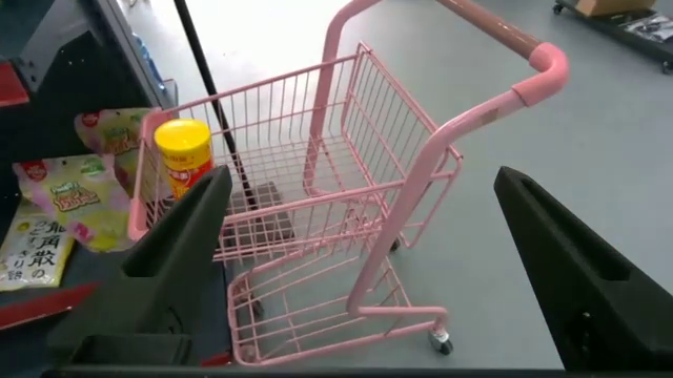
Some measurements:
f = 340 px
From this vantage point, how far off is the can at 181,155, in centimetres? 44.0 centimetres.
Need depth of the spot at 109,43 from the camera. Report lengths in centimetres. 63.1 centimetres.
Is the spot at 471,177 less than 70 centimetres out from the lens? No.
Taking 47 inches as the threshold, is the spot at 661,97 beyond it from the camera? Yes.
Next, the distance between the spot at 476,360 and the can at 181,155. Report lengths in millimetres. 1041 millimetres.
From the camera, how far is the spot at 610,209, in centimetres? 139.3 centimetres.
